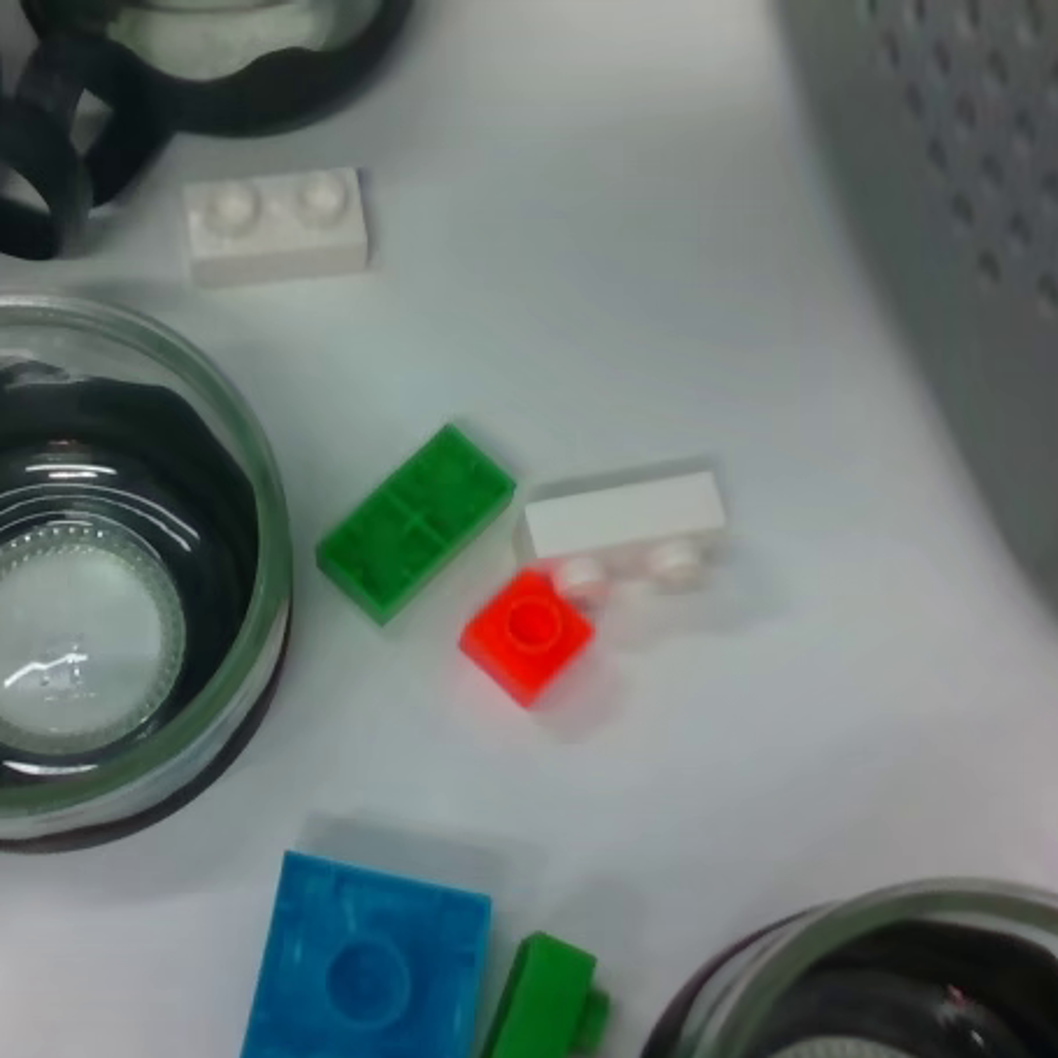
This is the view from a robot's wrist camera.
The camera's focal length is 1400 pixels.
The white block seen at 287,226 length? Reply in plain English.
Answer: Approximately 3.2 cm.
Hey, how wide's the white block seen at 287,226? Reply in plain English.
Answer: About 1.8 cm.
Looking at the picture, what's the actual width of the dark red block seen at 529,633? Reply in plain English.
Answer: 1.7 cm or so.
Work out how far the white block seen at 287,226 is from the camera's viewpoint. Reply in plain English.
Answer: I'd estimate 25.2 cm.
